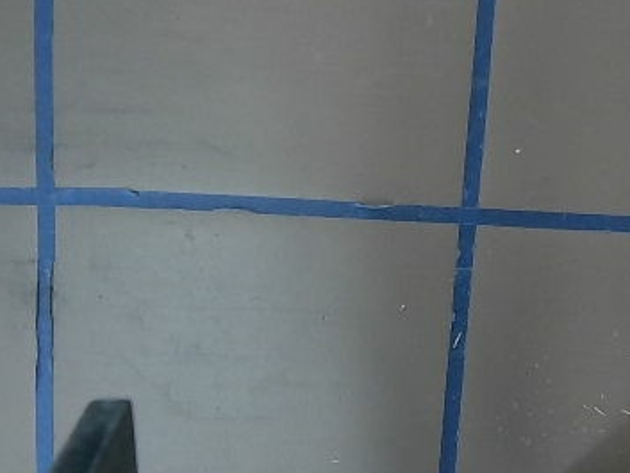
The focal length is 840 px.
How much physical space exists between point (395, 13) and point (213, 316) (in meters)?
0.200

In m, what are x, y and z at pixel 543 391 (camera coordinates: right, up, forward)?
(0.134, -0.091, 0.492)

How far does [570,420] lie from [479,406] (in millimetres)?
55

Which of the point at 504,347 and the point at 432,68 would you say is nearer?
the point at 432,68

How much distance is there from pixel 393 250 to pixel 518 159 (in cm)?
8.7

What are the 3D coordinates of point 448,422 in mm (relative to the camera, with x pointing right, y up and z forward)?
(79, -110, 497)

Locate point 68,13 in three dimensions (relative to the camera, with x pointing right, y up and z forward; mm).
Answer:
(-135, 122, 454)

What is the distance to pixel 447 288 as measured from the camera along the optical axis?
1.579 ft

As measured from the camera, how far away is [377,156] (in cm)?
46.7

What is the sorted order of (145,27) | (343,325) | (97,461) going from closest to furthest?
1. (97,461)
2. (145,27)
3. (343,325)

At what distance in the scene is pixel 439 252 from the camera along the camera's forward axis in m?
0.477

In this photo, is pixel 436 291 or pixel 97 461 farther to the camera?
pixel 436 291

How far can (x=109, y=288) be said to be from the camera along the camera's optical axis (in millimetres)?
484

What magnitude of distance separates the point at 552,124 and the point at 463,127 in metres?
0.050

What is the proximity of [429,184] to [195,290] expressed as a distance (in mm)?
147

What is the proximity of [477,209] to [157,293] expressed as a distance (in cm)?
18.9

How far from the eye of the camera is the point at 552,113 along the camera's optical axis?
46.1 centimetres

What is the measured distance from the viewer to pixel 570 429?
0.497 meters

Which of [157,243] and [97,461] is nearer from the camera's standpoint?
[97,461]

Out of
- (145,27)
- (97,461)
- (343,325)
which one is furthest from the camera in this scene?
(343,325)

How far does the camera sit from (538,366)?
49.0 centimetres

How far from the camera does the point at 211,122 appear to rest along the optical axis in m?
0.465

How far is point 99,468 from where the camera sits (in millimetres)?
122
